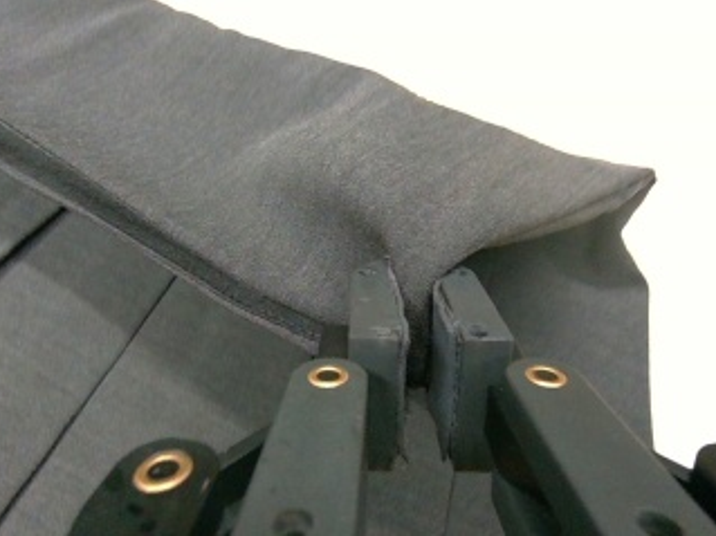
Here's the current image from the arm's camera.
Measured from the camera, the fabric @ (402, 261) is 12.4 centimeters away.
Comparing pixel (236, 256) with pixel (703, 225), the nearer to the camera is pixel (236, 256).
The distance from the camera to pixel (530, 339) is 16.2 centimeters.
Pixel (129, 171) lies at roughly 17.4 centimeters from the camera.
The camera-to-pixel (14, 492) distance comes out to 14.3 centimeters.
